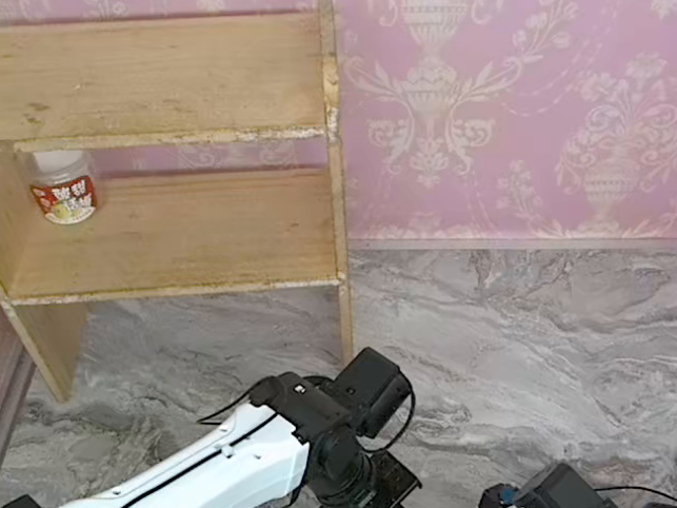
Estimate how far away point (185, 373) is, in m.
1.079
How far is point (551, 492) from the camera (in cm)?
69.3
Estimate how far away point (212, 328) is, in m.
1.135
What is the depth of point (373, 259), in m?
1.224
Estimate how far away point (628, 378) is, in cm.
107.3
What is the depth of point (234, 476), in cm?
53.4
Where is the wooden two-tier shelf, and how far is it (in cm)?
(150, 236), 95.5 cm
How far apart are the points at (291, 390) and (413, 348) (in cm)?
49.9
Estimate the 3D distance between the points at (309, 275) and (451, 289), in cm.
33.8
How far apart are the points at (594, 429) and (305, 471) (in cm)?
53.4
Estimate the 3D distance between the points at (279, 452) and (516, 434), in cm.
51.8
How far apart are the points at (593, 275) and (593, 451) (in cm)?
31.3
